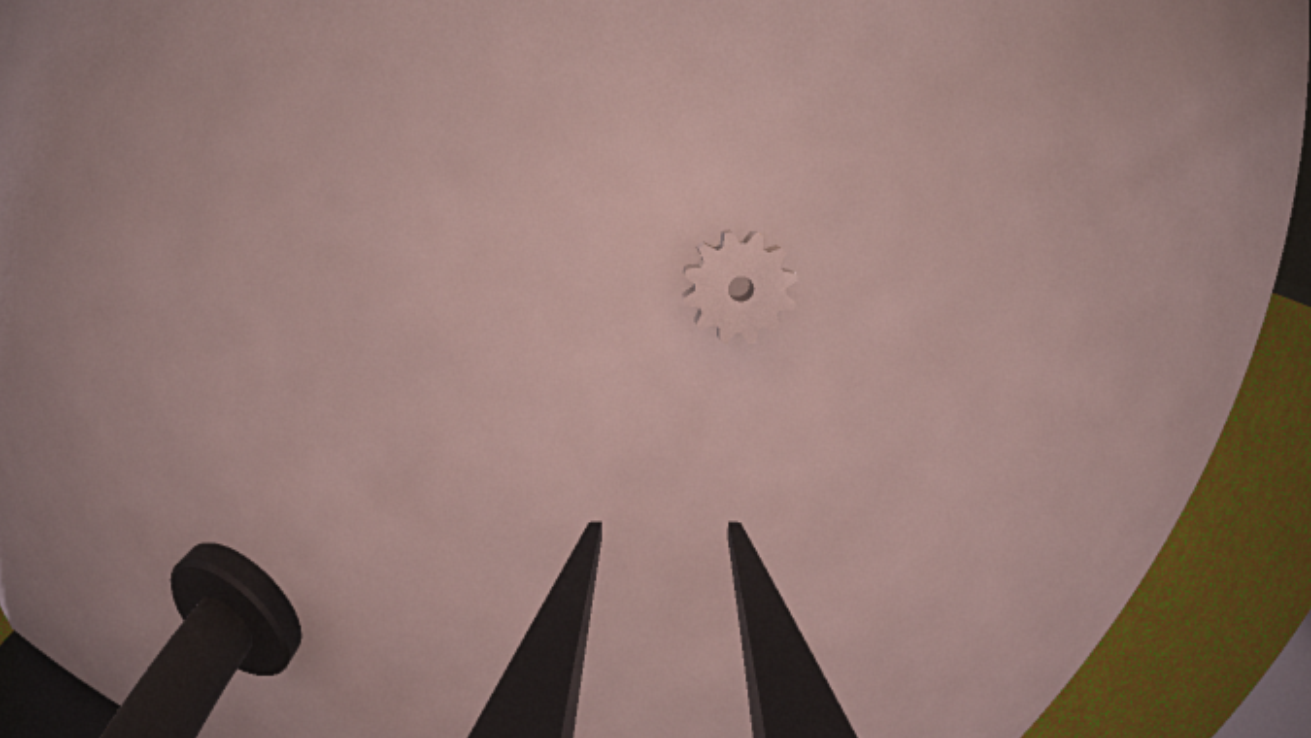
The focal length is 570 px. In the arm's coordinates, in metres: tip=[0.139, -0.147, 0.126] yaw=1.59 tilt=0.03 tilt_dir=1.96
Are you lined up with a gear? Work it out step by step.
Gear: at (748, 303)
Going straight down, the gripper lands at: (660, 425)
Offset right in the picture ≈ 0.030 m
Offset up in the picture ≈ 0.050 m
Picture right, in the arm's axes = (cos(yaw), sin(yaw)) = (cos(1.59), sin(1.59)) = (-0.019, 1.000)
Picture up, in the arm's axes = (-sin(yaw), cos(yaw)) = (-1.000, -0.019)
Move = offset right × picture right + offset up × picture up = 0.030 × (-0.019, 1.000) + 0.050 × (-1.000, -0.019) = (-0.051, 0.029) m
New position = tip + move = (0.139, -0.147) + (-0.051, 0.029) = (0.088, -0.118) m
Distance to move = √((-0.051)² + 0.029²) = 0.059 m
Lined up (within 0.02 m)? 0.059 ≥ 0.02, so no
